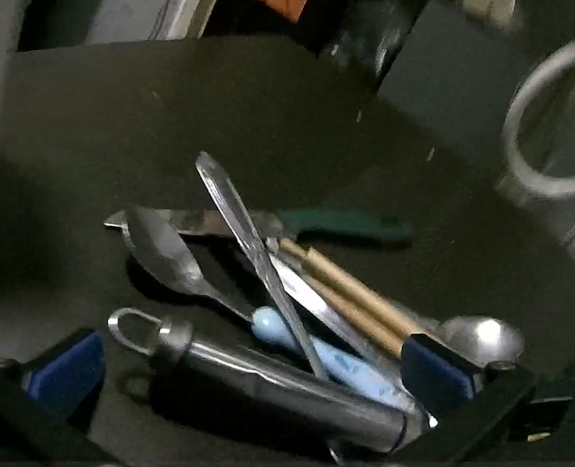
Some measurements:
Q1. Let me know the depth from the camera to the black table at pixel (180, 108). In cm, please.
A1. 30.6

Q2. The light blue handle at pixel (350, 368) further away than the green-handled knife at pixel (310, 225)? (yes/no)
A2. no

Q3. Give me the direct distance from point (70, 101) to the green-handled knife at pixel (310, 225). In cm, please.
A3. 15.8

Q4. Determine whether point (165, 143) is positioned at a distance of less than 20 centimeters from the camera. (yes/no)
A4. no

